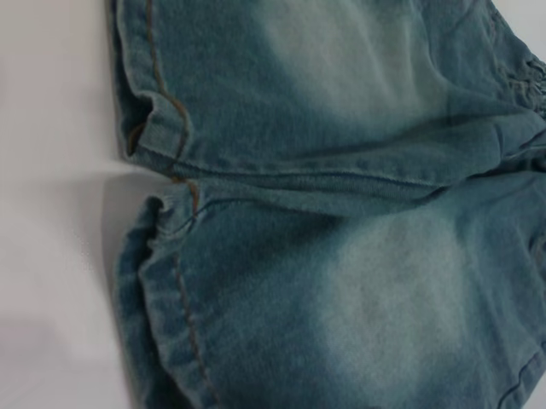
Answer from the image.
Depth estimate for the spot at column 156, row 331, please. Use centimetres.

Approximately 15.4 cm.

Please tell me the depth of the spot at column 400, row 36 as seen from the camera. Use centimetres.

Approximately 33.2 cm.

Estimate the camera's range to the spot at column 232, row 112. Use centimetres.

Approximately 20.1 cm.

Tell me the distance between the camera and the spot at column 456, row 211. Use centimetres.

Approximately 33.4 cm.

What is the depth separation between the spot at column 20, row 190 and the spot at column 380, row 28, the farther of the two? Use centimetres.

Approximately 17.4 cm.

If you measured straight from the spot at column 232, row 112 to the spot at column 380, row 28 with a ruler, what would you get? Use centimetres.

Approximately 15.6 cm.

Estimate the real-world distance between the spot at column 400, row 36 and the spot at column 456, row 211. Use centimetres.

Approximately 11.7 cm.

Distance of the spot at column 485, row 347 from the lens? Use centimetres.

Approximately 32.5 cm.

